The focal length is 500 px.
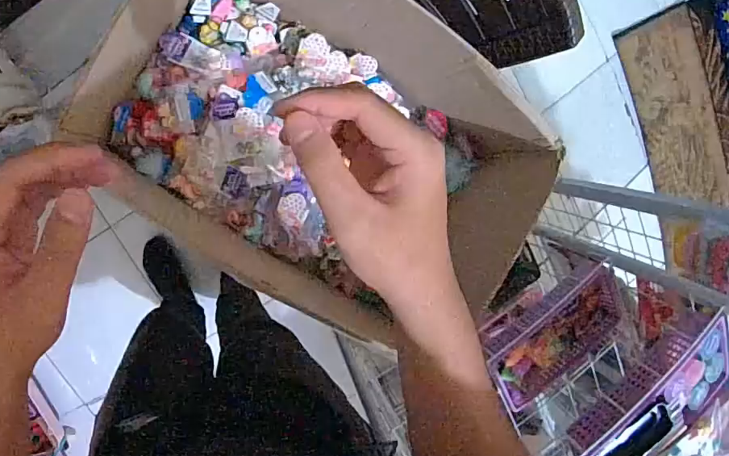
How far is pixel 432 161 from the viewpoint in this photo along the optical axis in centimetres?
25.3

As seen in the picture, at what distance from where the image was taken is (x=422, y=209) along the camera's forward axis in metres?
0.256

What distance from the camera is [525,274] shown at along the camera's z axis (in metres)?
0.961

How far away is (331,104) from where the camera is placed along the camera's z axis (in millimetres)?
250

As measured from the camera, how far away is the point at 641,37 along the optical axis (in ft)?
4.670

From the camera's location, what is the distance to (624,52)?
145.7 cm

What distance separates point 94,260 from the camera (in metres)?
1.161

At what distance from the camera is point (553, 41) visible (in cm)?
52.2

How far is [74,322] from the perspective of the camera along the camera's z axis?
3.792ft
